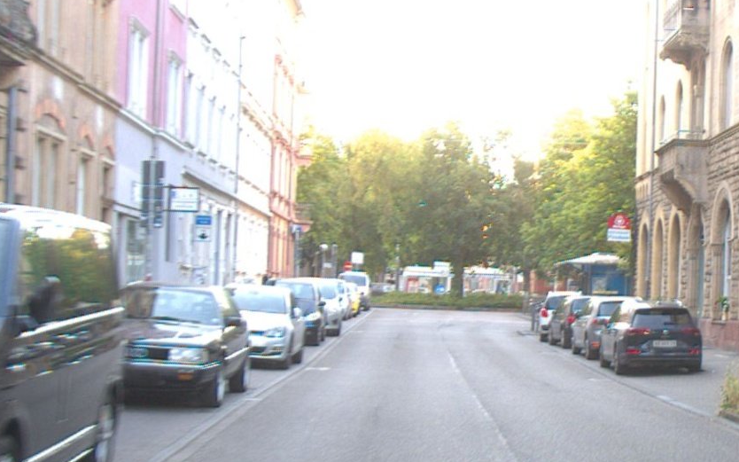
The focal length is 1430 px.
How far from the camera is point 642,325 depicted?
2804cm

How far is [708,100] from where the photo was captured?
38256 mm

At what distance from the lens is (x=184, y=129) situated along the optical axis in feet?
143

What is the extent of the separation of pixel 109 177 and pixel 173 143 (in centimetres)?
677

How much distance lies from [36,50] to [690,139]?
2062 cm

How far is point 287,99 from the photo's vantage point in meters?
77.7

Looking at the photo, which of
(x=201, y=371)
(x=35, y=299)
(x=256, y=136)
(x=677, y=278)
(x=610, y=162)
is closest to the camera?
(x=35, y=299)

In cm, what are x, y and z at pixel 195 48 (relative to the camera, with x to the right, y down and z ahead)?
(-535, -540, 4590)

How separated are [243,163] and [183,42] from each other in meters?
16.5

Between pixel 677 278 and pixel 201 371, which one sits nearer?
pixel 201 371

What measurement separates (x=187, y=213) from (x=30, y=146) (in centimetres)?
1935

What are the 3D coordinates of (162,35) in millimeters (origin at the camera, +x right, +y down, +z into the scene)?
(-5492, -5005, 39708)

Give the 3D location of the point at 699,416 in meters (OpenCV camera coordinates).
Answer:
(4.33, 2.32, 18.43)

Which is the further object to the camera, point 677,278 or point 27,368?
point 677,278

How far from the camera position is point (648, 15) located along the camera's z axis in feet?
165

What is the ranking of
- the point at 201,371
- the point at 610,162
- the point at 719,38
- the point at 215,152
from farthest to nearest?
the point at 610,162
the point at 215,152
the point at 719,38
the point at 201,371

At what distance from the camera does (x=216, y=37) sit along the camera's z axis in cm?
5109

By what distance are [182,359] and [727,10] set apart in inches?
931

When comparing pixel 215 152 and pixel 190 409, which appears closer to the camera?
pixel 190 409

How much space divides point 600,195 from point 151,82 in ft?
110

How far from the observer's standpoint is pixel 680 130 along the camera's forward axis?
43.6 metres

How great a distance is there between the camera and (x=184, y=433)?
14559 millimetres

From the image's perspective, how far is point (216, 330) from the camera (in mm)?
18074
